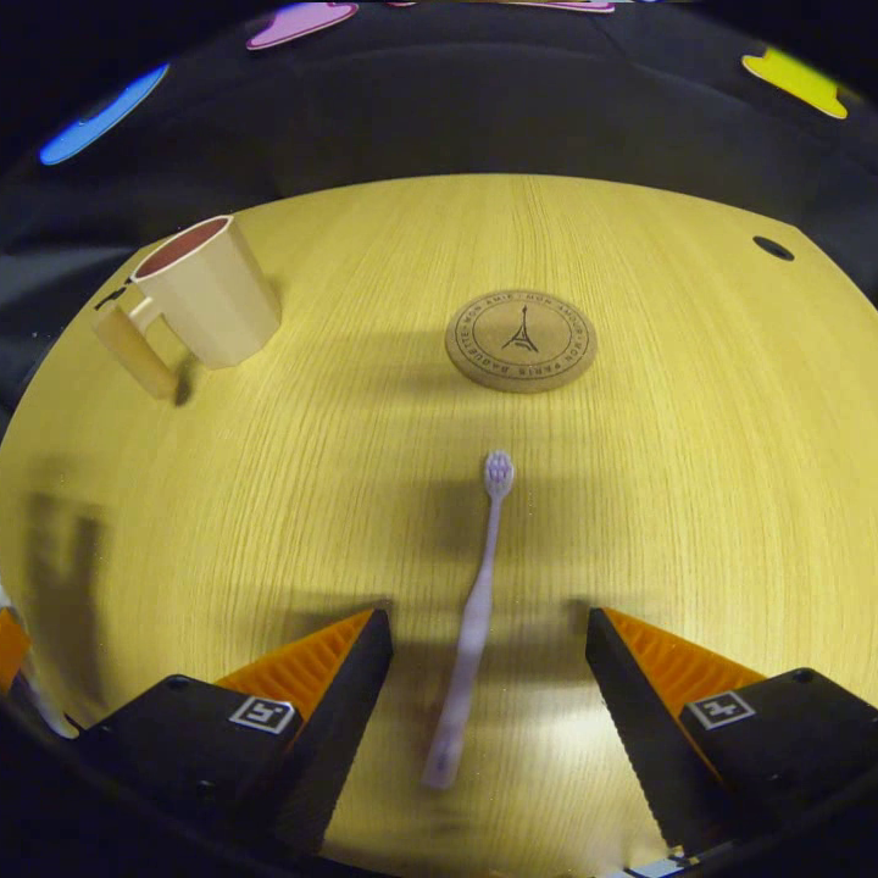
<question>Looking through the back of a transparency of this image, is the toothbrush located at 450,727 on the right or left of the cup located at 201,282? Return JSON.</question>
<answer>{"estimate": "left"}</answer>
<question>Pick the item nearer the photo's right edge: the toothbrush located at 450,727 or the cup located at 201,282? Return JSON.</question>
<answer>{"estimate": "the toothbrush"}</answer>
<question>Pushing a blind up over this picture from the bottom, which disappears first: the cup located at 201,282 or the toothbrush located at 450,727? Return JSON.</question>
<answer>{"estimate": "the toothbrush"}</answer>
